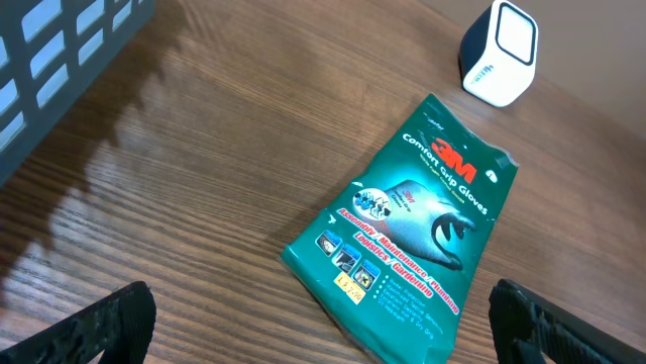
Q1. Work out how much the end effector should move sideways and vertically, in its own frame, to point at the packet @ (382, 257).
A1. It's 4.2 cm right and 7.9 cm down in the gripper's frame.

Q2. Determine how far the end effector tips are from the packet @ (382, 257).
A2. Looks like 14.7 cm.

